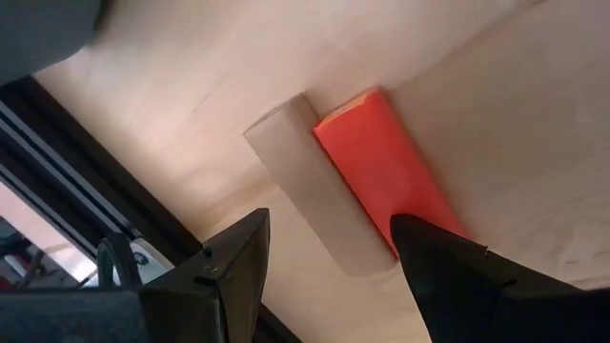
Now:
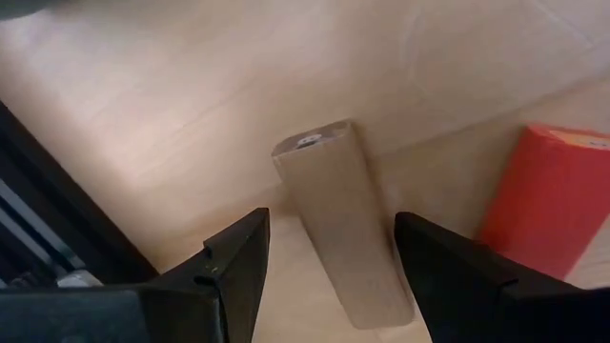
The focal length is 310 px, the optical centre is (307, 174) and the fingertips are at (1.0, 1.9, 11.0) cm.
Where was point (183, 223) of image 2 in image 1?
[208, 197]
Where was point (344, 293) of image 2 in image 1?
[331, 246]
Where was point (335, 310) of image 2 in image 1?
[327, 259]
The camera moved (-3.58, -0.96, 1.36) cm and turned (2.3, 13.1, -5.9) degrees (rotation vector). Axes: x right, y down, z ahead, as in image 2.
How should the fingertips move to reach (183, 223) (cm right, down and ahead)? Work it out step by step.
Same point in image 1: (208, 197)
Lens distortion: small
Corrected for the turn = (208, 197) rotated by (-2.3, -13.1, 5.9) degrees = (119, 197)
Disparity in x = 119 − 183 = -64 px
Pixels from centre = 119 − 307 = -188 px
Depth = (focal length × move right − pixels from centre × move ahead) / disparity = (310 × (-3.58) − (-188) × 1.36) / (-64) = (-1109.8 − (-255.68)) / (-64) = -854.12 / (-64) = 13.3 cm
Right of the camera = (x − centre x) × depth / focal length = (183 − 307) × 13.3 / 310 = -5.3 cm
Down from the camera = (y − centre y) × depth / focal length = (223 − 174) × 13.3 / 310 = 2.1 cm
From the fingertips = (right, down, depth) − fingertips = (-5.3, 2.1, 13.3) − (1.0, 1.9, 11.0) = (-6.3, 0.2, 2.3) cm
Between the fingers? no
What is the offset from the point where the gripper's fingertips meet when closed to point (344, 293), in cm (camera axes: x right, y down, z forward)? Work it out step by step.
Same point in image 1: (331, 246)
Lens distortion: small
Corrected for the turn = (331, 246) rotated by (-2.3, -13.1, 5.9) degrees = (251, 259)
Disparity in x = 251 − 344 = -93 px
Pixels from centre = 251 − 307 = -56 px
Depth = (focal length × move right − pixels from centre × move ahead) / disparity = (310 × (-3.58) − (-56) × 1.36) / (-93) = (-1109.8 − (-76.16)) / (-93) = -1033.64 / (-93) = 11.1 cm
Right of the camera = (x − centre x) × depth / focal length = (344 − 307) × 11.1 / 310 = 1.3 cm
Down from the camera = (y − centre y) × depth / focal length = (293 − 174) × 11.1 / 310 = 4.3 cm
From the fingertips = (right, down, depth) − fingertips = (1.3, 4.3, 11.1) − (1.0, 1.9, 11.0) = (0.3, 2.4, 0.1) cm
Between the fingers? no
